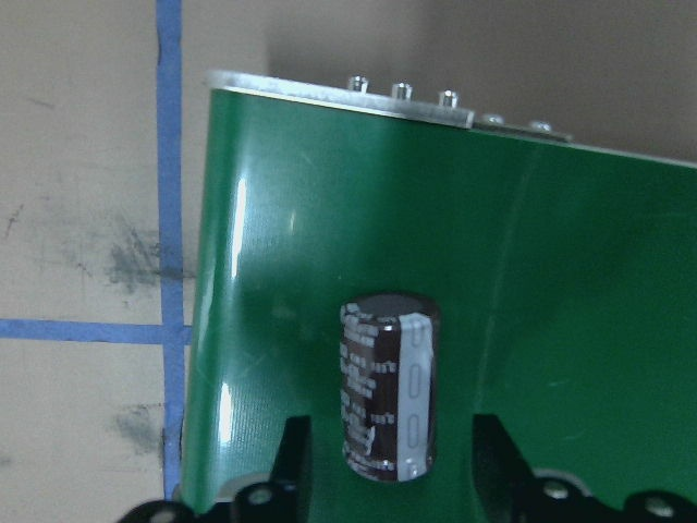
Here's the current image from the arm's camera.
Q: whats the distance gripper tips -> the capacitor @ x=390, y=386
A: 19 millimetres
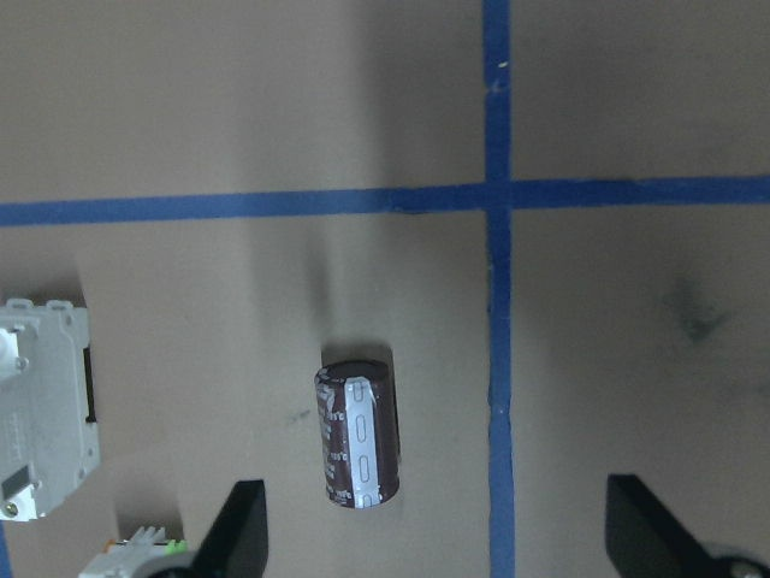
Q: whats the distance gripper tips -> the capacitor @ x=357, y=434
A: 53 millimetres
